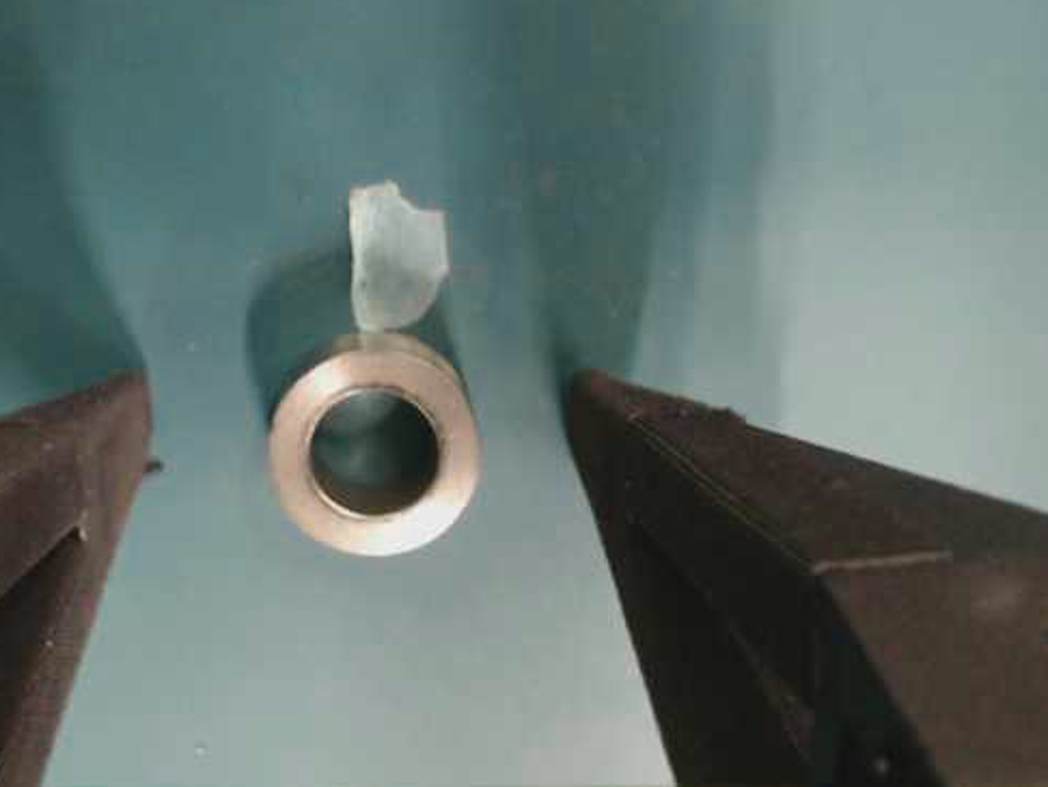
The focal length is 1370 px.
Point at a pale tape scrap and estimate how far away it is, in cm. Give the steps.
Location: (395, 257)
Endpoints: (400, 188), (400, 328)
Span in pixels = 328 - 188 = 140 px
Real span ≈ 1.5 cm
Depth = focal length * real span / span in pixels = 1370 * 1.5 / 140 = 14.7 cm
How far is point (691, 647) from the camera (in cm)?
13.1
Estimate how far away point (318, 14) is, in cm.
14.1
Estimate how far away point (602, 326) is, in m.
0.149
